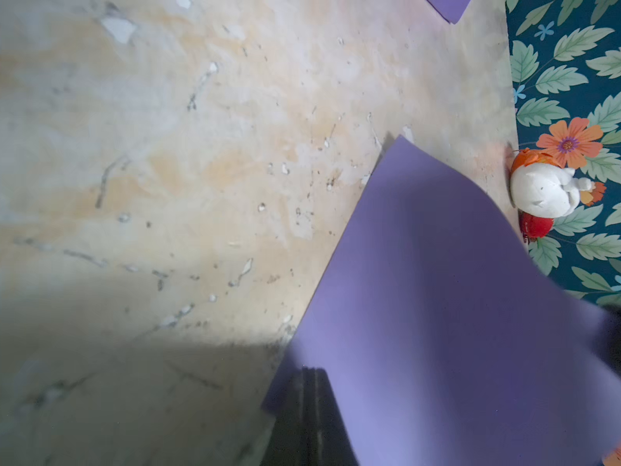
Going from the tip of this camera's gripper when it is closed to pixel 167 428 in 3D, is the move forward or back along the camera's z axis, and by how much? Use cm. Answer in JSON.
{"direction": "back", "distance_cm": 2.6}

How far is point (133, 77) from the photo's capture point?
72 mm

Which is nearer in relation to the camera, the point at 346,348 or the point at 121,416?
the point at 121,416

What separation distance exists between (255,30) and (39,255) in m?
0.094

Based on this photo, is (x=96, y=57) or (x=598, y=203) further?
(x=598, y=203)

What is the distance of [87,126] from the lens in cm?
6.5

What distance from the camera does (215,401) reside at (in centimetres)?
7.7

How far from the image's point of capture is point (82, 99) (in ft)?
0.212

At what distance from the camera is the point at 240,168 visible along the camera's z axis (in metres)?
0.089

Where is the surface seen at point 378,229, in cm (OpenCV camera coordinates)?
(3.3, -0.2, 12.5)

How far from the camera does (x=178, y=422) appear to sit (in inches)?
2.78

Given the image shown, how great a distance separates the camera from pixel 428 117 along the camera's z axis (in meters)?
0.196

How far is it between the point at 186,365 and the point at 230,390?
1.6cm

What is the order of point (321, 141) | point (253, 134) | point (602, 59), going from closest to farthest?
point (253, 134) < point (321, 141) < point (602, 59)

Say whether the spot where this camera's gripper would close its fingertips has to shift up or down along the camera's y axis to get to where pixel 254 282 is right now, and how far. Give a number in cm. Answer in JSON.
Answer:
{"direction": "up", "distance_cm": 3.5}

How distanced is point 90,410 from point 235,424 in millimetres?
38

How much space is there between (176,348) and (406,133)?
0.545ft

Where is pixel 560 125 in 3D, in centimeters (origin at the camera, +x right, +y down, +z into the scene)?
(46.5, -18.7, 47.8)

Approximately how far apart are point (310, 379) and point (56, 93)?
99 millimetres

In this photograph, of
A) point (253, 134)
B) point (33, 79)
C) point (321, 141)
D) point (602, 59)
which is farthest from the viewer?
point (602, 59)

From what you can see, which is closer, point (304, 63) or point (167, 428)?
point (167, 428)

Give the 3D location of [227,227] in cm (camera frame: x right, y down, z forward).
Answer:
(-2.7, -0.2, 8.5)

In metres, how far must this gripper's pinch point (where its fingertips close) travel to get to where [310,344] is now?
0.012

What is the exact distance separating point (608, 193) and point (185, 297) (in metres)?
0.671

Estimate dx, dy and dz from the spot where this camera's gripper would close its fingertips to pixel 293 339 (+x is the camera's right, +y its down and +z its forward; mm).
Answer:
(-8, -14, 0)

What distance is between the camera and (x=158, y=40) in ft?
0.251

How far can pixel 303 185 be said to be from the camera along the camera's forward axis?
107 millimetres
